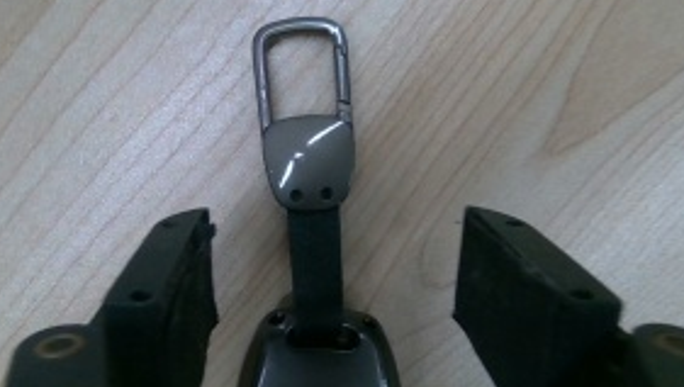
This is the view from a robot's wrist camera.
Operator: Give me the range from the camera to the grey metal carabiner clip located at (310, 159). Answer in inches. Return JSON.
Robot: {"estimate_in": 4.6}
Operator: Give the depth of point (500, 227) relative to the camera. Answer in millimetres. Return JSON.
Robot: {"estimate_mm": 92}
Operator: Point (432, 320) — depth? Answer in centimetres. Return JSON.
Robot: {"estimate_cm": 13.5}
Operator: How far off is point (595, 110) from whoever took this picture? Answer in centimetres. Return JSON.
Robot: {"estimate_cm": 13.0}
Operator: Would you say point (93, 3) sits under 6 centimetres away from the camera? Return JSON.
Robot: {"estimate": false}
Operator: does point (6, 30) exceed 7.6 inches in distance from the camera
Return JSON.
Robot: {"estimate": false}
